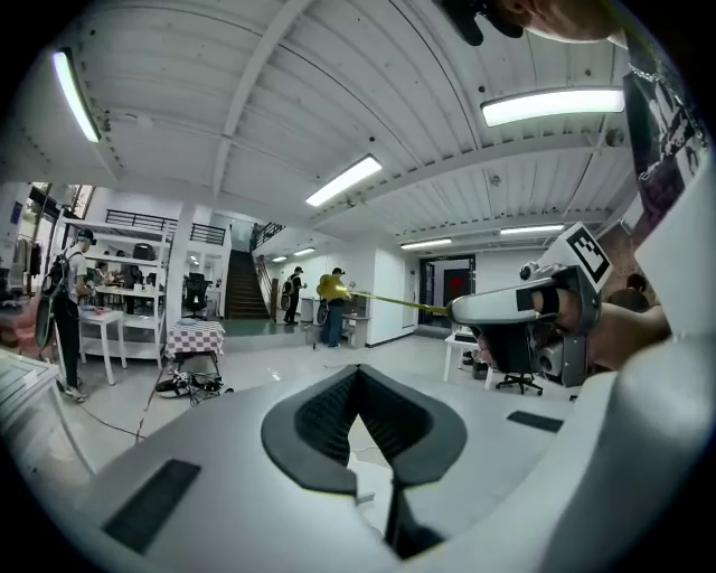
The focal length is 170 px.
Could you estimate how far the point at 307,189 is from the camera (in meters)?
2.517

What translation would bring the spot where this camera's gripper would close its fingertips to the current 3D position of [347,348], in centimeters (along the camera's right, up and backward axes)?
(-18.3, -139.2, -352.7)

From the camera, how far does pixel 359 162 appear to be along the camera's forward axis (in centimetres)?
140.5

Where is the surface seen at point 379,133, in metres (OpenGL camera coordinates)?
(0.257, 1.570, -1.404)

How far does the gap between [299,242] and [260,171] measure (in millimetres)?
3054

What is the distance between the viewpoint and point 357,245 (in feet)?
14.024

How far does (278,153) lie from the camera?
1.689m

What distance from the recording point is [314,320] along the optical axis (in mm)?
4593

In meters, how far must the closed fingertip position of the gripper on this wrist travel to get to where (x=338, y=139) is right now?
2.165

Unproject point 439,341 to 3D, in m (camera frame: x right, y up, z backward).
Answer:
(2.406, -1.658, -4.414)

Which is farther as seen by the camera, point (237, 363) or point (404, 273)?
point (404, 273)

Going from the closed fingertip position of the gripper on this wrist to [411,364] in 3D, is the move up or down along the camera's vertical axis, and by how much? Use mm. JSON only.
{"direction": "down", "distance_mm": 1431}

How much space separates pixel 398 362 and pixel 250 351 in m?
2.834

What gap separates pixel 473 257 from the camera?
173.72 inches

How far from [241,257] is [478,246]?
24.174ft

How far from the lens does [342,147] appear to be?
63.88 inches

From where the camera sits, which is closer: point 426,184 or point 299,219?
point 426,184

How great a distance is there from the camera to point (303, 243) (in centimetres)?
509.2

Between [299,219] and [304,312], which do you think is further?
[304,312]

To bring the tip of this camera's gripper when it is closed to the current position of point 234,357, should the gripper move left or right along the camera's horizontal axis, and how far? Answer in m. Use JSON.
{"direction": "left", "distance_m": 2.068}

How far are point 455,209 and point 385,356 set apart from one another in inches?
124.73

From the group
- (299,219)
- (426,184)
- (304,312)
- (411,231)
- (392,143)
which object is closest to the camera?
(392,143)

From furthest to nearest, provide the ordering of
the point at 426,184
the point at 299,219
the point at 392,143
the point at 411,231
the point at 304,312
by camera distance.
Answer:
the point at 304,312 > the point at 411,231 > the point at 299,219 > the point at 426,184 > the point at 392,143

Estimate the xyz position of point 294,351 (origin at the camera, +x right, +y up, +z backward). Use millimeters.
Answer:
(-1207, -1359, -3141)

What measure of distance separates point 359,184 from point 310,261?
354.1cm

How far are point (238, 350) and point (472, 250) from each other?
6104mm

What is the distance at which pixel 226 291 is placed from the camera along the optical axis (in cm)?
430.3
